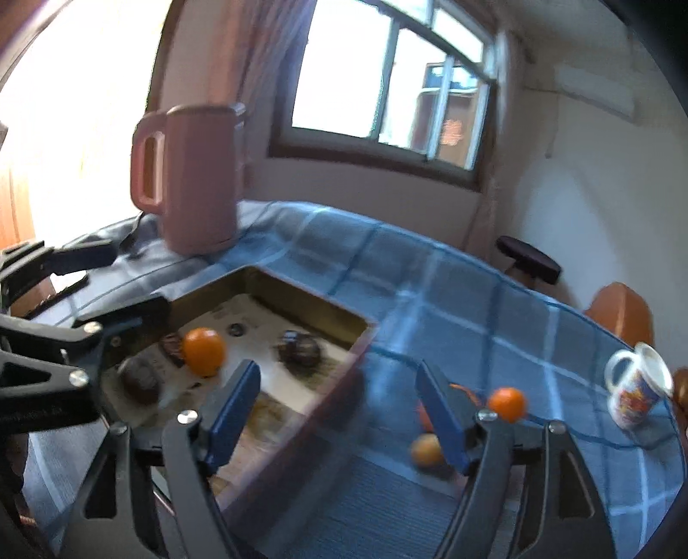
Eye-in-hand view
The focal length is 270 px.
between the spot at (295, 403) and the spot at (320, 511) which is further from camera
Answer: spot at (295, 403)
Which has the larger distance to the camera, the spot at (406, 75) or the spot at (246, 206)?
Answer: spot at (406, 75)
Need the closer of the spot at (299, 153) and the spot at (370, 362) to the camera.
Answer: spot at (370, 362)
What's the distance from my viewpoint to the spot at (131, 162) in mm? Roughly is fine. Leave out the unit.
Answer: 270
